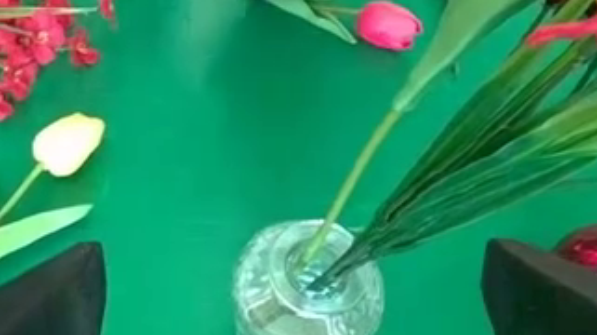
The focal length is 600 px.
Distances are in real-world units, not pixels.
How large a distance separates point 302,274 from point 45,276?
0.645ft

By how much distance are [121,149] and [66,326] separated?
34.2 centimetres

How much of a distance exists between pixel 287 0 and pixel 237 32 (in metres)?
0.05

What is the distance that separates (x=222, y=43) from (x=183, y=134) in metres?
0.09

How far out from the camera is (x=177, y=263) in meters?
0.37

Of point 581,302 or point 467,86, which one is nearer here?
point 581,302

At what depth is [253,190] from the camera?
0.41 meters

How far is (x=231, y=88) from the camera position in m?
0.45

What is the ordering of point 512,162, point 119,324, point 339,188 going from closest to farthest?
point 512,162 → point 119,324 → point 339,188

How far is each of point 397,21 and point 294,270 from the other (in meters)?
0.27

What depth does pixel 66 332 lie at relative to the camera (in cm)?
8.3

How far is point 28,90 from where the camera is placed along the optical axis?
42.5cm

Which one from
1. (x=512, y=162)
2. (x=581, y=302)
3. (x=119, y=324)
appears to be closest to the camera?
(x=581, y=302)

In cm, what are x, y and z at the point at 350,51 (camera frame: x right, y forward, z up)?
(4.0, 49.0, 9.3)

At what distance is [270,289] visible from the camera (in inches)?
10.98

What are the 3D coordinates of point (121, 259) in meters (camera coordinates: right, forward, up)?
(-0.111, 0.366, -0.058)

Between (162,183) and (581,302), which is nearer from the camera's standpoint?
(581,302)

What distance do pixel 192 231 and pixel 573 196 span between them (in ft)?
0.87

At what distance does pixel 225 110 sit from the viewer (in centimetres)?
44.1

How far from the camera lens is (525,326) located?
9.7cm

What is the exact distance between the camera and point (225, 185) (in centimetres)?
40.6

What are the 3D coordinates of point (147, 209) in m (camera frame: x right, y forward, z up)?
(-0.100, 0.388, -0.027)

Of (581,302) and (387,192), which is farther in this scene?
(387,192)
